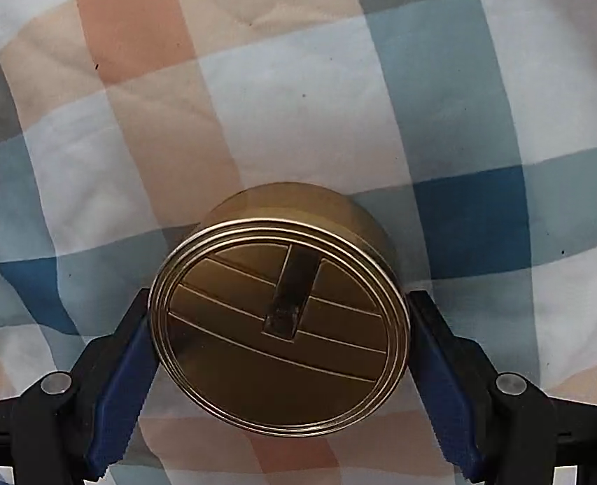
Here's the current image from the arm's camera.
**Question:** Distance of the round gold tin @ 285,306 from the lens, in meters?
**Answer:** Depth: 0.108m.

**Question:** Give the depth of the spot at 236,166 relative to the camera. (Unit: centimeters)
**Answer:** It's about 13.4cm away.

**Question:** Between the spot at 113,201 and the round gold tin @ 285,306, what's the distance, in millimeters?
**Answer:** Around 82mm.

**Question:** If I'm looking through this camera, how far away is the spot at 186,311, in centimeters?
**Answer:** Depth: 11.0cm.

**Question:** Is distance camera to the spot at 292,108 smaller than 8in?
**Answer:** yes

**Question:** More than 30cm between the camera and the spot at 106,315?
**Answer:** no

